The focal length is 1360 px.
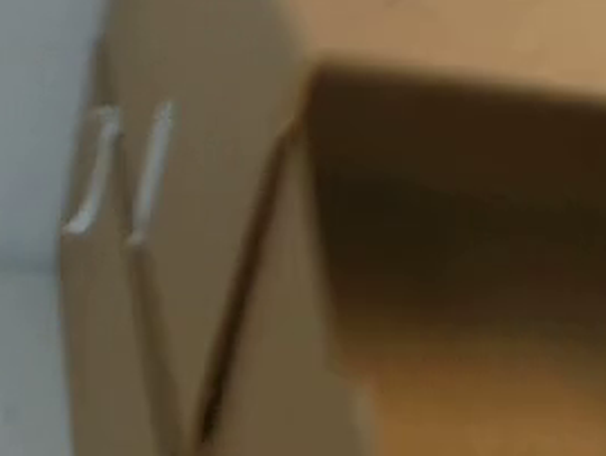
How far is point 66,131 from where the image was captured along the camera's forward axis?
28.40 inches

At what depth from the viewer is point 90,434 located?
57.6 centimetres

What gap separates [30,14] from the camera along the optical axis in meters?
0.69

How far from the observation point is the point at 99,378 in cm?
56.3

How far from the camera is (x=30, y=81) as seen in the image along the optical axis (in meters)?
0.70

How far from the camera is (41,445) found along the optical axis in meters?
0.64
